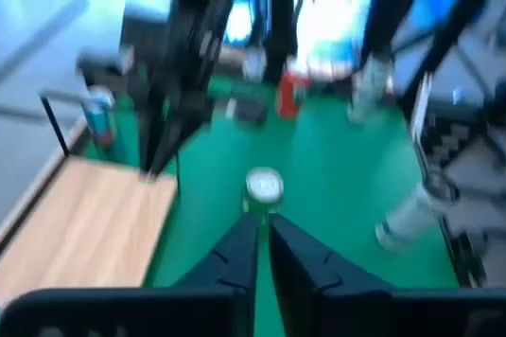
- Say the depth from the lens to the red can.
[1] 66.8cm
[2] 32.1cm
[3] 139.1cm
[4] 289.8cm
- [1]
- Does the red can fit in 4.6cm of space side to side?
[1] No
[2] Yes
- [1]
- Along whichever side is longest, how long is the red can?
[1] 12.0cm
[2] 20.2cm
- [1]
